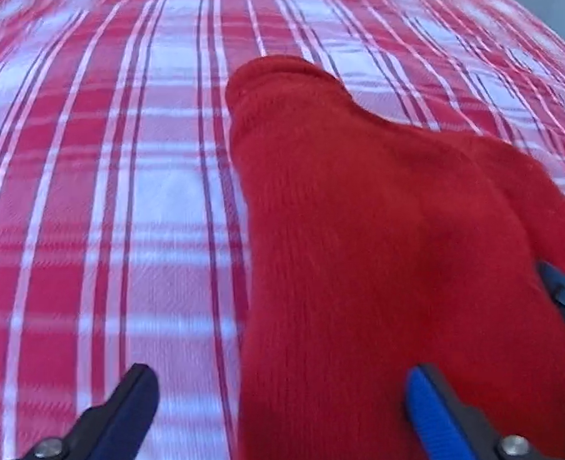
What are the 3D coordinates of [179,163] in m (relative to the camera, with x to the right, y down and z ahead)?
(-0.057, -0.038, 0.208)

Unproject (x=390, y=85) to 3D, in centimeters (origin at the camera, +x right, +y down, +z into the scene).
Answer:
(8.8, -12.0, 29.2)

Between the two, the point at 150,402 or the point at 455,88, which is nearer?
the point at 150,402

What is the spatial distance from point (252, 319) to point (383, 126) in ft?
0.453

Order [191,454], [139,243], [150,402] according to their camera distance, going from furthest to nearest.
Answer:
[139,243] → [191,454] → [150,402]

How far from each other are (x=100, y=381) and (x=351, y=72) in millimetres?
284

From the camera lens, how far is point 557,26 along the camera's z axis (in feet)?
4.091

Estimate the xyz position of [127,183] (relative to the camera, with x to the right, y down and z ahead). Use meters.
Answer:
(-0.083, -0.026, 0.195)

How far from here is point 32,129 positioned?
218 millimetres

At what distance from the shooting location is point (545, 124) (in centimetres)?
31.3

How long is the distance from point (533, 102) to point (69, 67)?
45.8 cm

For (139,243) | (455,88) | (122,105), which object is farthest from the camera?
(455,88)

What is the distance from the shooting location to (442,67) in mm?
338

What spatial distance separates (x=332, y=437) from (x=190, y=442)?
0.057 meters

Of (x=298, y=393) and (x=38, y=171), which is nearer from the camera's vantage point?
(x=298, y=393)

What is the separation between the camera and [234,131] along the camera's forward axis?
19.7cm

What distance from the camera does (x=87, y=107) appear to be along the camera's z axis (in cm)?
23.3

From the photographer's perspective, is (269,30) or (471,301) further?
(269,30)

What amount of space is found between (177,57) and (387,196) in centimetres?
21.6

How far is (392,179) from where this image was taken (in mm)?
173

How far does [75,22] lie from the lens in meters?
0.334

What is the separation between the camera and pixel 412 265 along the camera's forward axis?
14.4cm

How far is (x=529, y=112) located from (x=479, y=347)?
0.311 metres
